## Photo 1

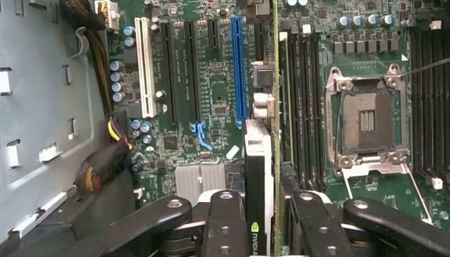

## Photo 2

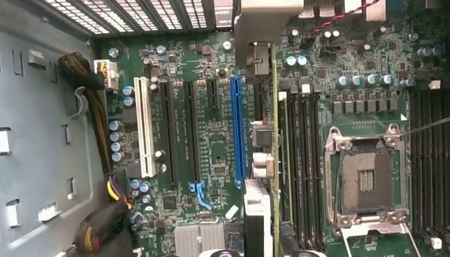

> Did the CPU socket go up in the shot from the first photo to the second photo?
no
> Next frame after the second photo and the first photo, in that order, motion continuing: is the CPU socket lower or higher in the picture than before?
higher
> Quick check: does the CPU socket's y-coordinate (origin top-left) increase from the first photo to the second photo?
yes
